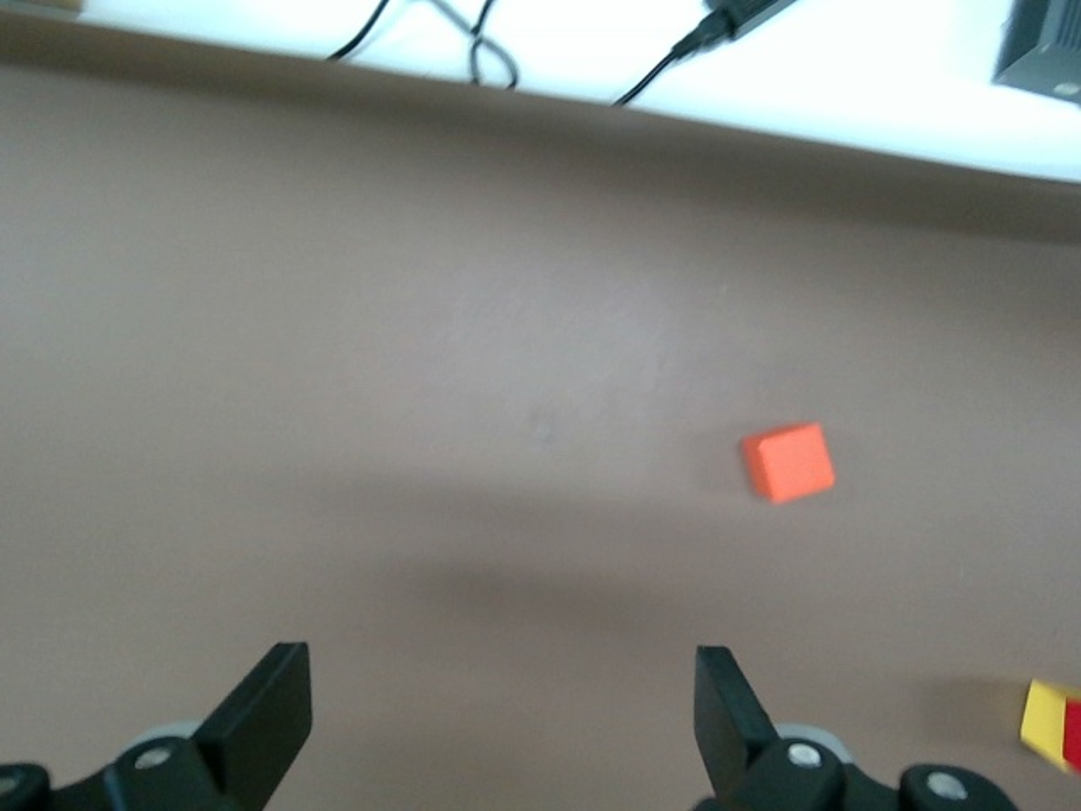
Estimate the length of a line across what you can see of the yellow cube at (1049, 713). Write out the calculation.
Real size: about 5.9 cm
Endpoints: (1049, 685), (1049, 762)
Size in the image = 762 - 685 = 77 px
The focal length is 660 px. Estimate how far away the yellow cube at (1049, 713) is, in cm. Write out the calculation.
Depth = focal length * real size / size in the image = 660 * 5.9 / 77 = 50.6 cm
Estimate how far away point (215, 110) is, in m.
0.56
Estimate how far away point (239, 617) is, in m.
0.56
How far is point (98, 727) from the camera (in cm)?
56.7
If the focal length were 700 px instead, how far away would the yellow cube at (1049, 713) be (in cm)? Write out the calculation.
Depth = focal length * real size / size in the image = 700 * 5.9 / 77 = 53.6 cm
